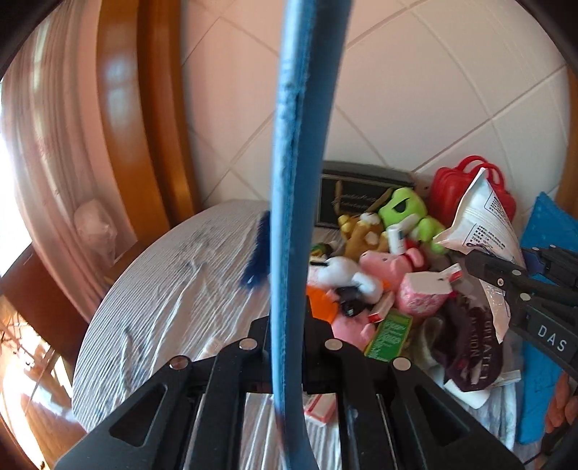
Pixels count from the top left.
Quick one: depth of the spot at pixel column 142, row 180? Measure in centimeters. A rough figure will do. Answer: 70cm, roughly.
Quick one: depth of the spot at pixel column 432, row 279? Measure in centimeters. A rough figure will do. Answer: 33cm, roughly.
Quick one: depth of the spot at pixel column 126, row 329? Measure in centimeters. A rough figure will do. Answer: 37cm, roughly.
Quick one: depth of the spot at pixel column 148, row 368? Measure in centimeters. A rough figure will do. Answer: 31cm, roughly.
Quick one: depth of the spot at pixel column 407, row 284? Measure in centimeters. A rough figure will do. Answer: 33cm, roughly.
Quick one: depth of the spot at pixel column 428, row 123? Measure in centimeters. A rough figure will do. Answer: 49cm, roughly.
